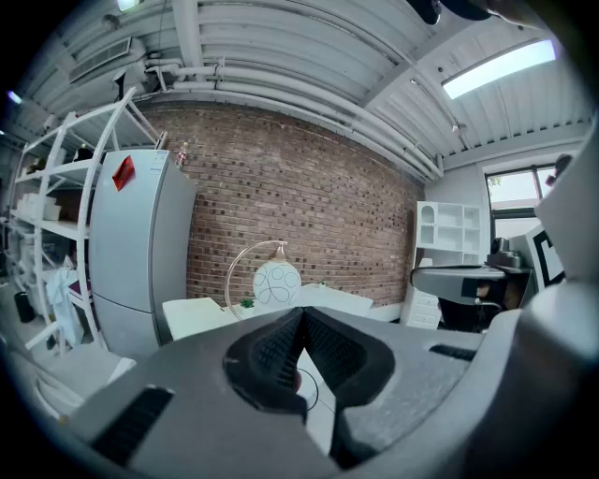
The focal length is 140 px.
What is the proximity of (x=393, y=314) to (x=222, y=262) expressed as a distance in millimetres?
2634

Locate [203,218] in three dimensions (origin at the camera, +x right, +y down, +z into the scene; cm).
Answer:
(-84.7, -17.7, 108.7)

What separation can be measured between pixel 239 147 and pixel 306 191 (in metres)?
0.799

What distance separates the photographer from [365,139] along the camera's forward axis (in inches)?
59.74

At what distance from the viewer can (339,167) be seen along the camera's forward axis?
60.34 inches

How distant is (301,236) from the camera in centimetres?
139.6

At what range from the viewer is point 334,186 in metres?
1.510

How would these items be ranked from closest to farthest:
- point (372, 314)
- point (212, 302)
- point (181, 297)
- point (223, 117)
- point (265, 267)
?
1. point (265, 267)
2. point (212, 302)
3. point (181, 297)
4. point (223, 117)
5. point (372, 314)

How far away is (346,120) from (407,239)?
1.981 metres

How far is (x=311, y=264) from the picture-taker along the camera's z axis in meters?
1.439

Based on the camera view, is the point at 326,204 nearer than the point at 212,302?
No

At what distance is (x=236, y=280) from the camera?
1.195 metres

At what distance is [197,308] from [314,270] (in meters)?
1.124

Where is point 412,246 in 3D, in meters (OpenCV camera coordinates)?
(1.930, 0.135, 2.082)

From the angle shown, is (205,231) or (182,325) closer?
(182,325)

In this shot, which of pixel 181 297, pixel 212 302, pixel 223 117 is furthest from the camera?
pixel 223 117

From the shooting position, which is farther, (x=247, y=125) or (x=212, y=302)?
(x=247, y=125)

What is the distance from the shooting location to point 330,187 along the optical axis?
58.89 inches

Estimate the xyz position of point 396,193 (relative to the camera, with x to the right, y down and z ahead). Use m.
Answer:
(1.488, -0.712, 1.907)

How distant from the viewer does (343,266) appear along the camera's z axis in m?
1.581

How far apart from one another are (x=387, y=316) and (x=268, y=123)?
312.4cm

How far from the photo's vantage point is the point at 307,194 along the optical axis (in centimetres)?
140.5

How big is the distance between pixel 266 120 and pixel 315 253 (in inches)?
60.37
